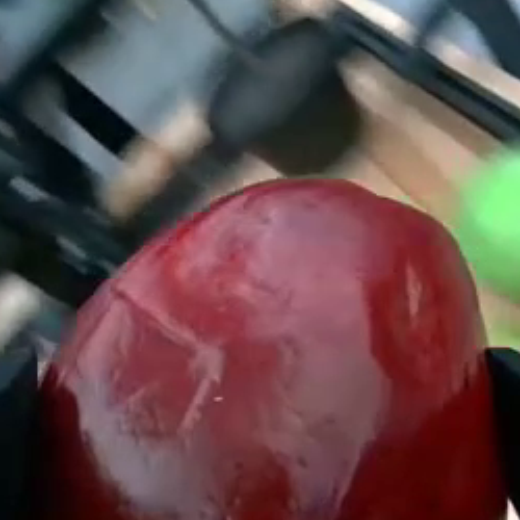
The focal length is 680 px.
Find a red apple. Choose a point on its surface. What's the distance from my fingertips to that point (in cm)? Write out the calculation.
Where the fingertips would meet: at (270, 372), depth ≈ 10.9 cm
Red apple: at (267, 494), depth ≈ 7.6 cm
Ahead = object depth - fingertip depth = 7.6 - 10.9 = -3.3 cm
Right of the fingertips ≈ -0.3 cm
Down from the fingertips ≈ 0.8 cm
Total distance = √(ahead² + right² + down²) = √((-3.3)² + (-0.3)² + 0.8²) = 3.4 cm
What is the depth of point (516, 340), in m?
0.35
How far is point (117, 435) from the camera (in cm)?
8.3
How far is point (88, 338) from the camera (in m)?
0.09
